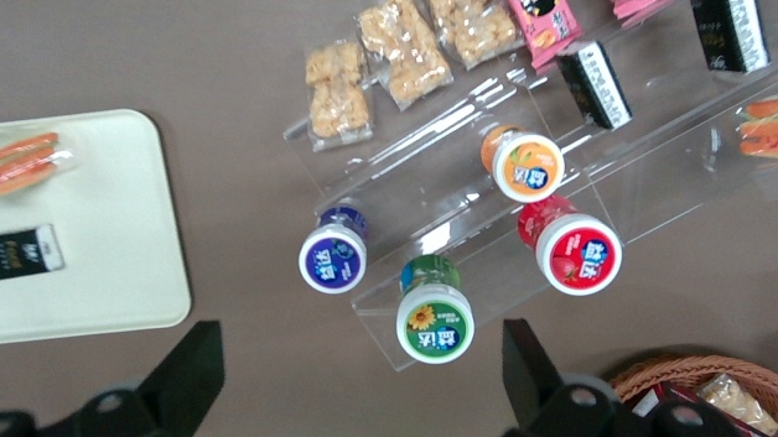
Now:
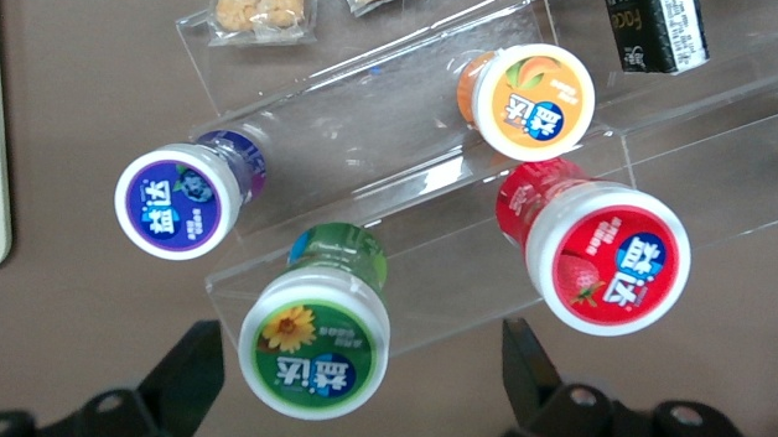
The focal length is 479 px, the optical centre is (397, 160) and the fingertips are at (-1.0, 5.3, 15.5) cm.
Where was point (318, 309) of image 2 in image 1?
[434, 305]
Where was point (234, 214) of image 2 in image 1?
[366, 261]
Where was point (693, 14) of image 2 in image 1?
[616, 93]
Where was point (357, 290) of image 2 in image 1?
[451, 292]
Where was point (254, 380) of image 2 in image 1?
[408, 347]
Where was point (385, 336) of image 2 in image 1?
[470, 313]
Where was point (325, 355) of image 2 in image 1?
[442, 328]
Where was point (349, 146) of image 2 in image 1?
[417, 200]
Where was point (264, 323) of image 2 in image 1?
[408, 317]
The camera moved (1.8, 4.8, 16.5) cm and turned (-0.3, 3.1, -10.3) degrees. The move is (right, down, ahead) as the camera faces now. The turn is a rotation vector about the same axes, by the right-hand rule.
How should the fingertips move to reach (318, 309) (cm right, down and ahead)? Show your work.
Same point in image 1: (434, 305)
Lens distortion: small
Corrected for the turn = (434, 305) rotated by (0.3, -3.1, 10.3) degrees = (382, 304)
Shift in x = 382 - 318 = 64 px
Pixels from centre = 382 - 397 = -15 px
Depth = (focal length · move right - pixels from centre · move ahead) / shift = (479 · 1.8 - (-15) · 16.5) / 64 = (862.2 - (-247.5)) / 64 = 1109.7 / 64 = 17.3 cm
Right of the camera = (x - centre x) · depth / focal length = (318 - 397) · 17.3 / 479 = -2.9 cm
Down from the camera = (y - centre y) · depth / focal length = (309 - 160) · 17.3 / 479 = 5.4 cm
Offset = (right, down, depth) - fingertips = (-2.9, 5.4, 17.3) - (-1.0, 5.3, 15.5) = (-1.9, 0.1, 1.8) cm
Would closing now pinch that exact spot? no
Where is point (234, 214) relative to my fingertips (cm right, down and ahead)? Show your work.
Same point in image 1: (366, 261)
Lens distortion: small
Corrected for the turn = (366, 261) rotated by (0.3, -3.1, 10.3) degrees = (323, 249)
Shift in x = 323 - 234 = 89 px
Pixels from centre = 323 - 397 = -74 px
Depth = (focal length · move right - pixels from centre · move ahead) / shift = (479 · 1.8 - (-74) · 16.5) / 89 = (862.2 - (-1221)) / 89 = 2083.2 / 89 = 23.4 cm
Right of the camera = (x - centre x) · depth / focal length = (234 - 397) · 23.4 / 479 = -8.0 cm
Down from the camera = (y - centre y) · depth / focal length = (214 - 160) · 23.4 / 479 = 2.6 cm
Offset = (right, down, depth) - fingertips = (-8.0, 2.6, 23.4) - (-1.0, 5.3, 15.5) = (-7.0, -2.7, 7.9) cm
Would closing now pinch that exact spot? no
